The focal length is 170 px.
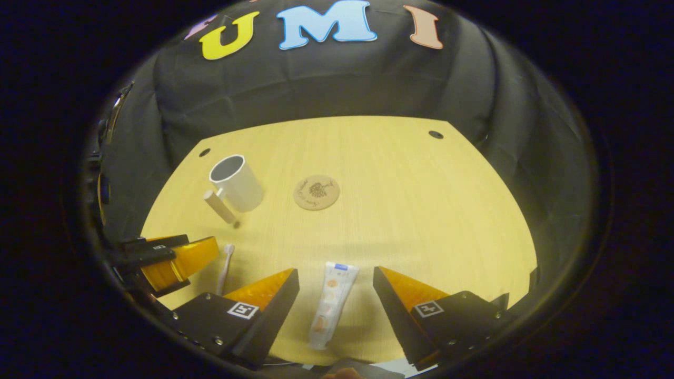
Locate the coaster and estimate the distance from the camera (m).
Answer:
[317,191], 0.332 m

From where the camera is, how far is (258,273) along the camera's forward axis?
0.720ft

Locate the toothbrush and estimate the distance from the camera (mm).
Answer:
[225, 266], 216 mm

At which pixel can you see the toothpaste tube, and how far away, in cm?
(331, 302), 16.8 cm

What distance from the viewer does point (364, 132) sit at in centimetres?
49.5

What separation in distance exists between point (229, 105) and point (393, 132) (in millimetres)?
701

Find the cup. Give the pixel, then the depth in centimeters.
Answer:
[236,181], 24.4 centimeters

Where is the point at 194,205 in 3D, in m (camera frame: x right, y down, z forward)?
(-0.371, 0.033, 0.318)

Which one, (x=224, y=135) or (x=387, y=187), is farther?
(x=224, y=135)

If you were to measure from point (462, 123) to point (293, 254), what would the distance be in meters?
0.863

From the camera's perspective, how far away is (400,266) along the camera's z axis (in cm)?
22.4

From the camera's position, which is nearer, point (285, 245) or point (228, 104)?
point (285, 245)

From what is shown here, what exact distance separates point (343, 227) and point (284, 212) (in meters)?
0.113

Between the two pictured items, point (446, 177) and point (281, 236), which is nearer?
point (281, 236)

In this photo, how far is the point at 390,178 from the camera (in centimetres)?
35.3

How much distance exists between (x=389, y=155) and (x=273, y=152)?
1.050ft

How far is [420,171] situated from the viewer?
0.364m

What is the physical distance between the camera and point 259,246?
10.00 inches

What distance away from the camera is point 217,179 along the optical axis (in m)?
0.256

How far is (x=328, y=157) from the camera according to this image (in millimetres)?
411

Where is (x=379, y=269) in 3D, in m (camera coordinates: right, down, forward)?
(0.040, 0.083, 0.145)
